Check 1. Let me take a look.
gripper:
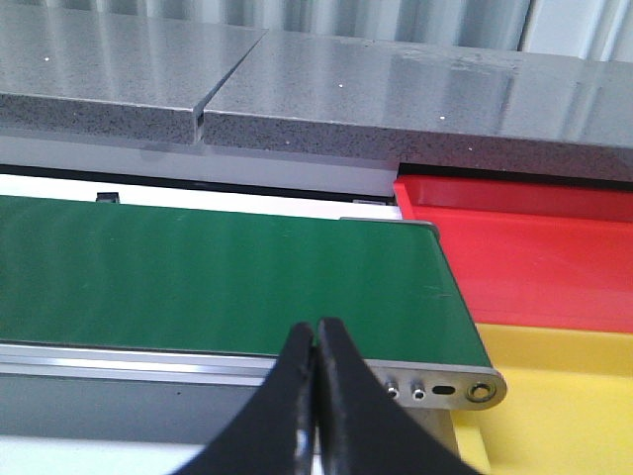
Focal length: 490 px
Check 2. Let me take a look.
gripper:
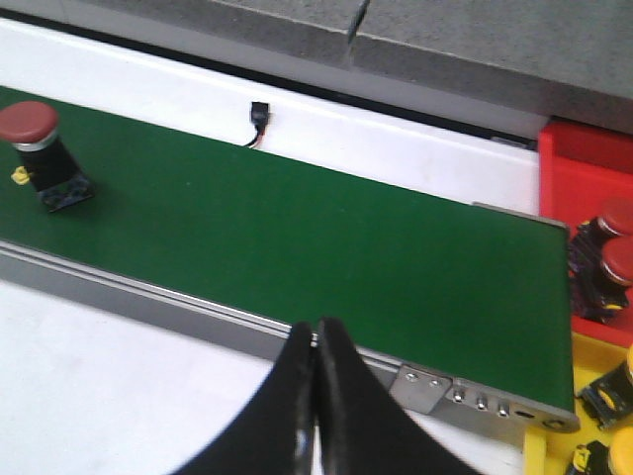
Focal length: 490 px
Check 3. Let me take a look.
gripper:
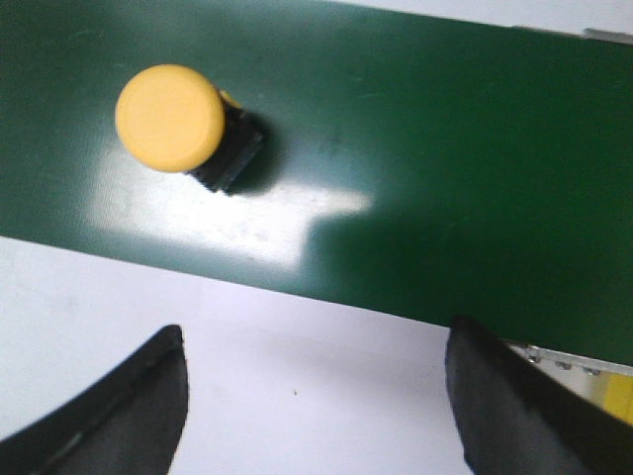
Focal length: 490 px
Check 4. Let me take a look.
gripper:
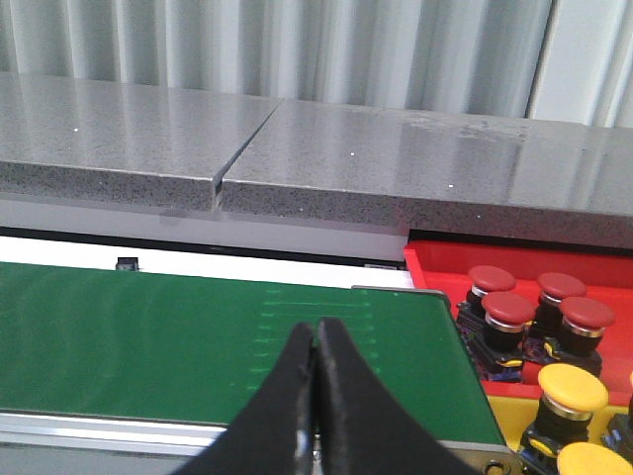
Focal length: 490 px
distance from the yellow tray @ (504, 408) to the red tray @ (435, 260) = 9.3 inches
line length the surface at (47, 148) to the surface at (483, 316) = 20.4 inches
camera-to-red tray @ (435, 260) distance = 22.1 inches
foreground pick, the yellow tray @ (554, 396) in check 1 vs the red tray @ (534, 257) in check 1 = the yellow tray
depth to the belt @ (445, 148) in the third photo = 9.2 inches
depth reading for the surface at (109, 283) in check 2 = 13.8 inches
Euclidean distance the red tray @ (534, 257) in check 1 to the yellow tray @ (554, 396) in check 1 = 7.3 inches
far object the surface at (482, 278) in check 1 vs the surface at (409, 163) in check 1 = the surface at (409, 163) in check 1
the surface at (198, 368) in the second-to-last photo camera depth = 12.5 inches
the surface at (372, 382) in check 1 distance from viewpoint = 3.3 inches
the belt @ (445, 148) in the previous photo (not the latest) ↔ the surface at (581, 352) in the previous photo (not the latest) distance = 4.5 inches
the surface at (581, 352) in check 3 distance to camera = 9.0 inches
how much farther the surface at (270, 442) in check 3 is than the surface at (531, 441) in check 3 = 9.3 inches
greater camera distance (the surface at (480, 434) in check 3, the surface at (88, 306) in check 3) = the surface at (88, 306) in check 3
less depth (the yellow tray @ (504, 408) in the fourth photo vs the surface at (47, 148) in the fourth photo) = the yellow tray @ (504, 408) in the fourth photo
